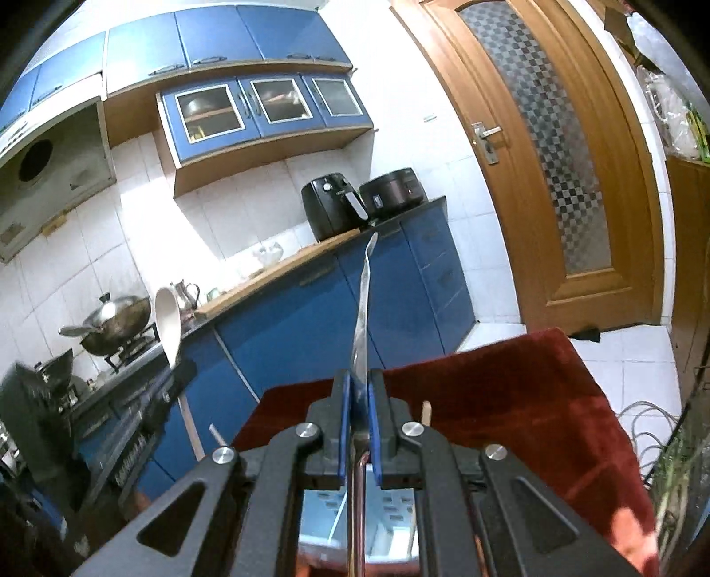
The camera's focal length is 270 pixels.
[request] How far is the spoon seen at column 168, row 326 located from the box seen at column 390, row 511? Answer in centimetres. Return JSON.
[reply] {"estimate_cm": 24.1}
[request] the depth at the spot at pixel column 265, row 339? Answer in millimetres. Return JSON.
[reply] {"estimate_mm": 754}
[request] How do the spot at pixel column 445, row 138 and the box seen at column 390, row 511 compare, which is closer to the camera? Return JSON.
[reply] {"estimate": "box seen at column 390, row 511"}
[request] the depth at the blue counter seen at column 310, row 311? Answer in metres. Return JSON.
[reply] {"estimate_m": 0.852}
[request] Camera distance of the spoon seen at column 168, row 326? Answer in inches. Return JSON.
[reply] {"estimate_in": 7.1}
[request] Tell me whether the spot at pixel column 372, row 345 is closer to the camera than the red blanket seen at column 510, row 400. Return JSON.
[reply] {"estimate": false}
